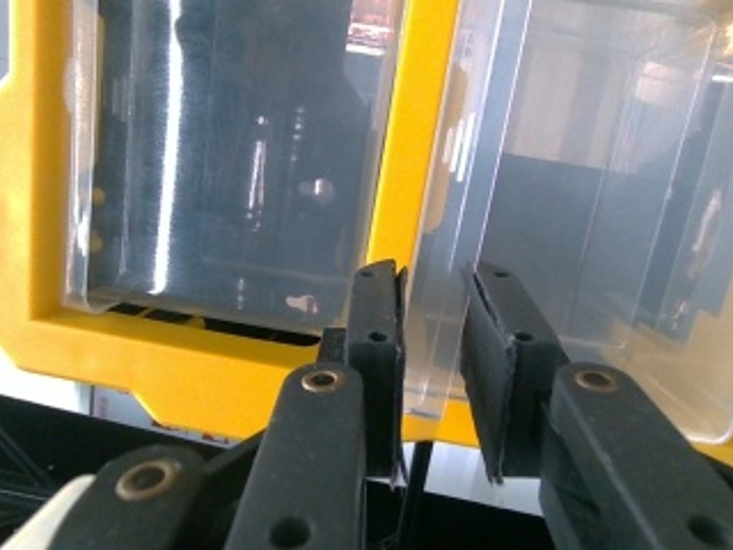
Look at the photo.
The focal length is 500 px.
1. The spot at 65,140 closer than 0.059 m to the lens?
no
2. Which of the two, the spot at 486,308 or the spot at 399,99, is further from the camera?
spot at 399,99
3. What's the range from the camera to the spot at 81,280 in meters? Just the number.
0.135
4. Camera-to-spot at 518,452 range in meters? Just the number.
0.078
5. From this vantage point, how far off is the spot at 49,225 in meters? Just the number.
0.129
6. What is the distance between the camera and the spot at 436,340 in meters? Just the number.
0.102
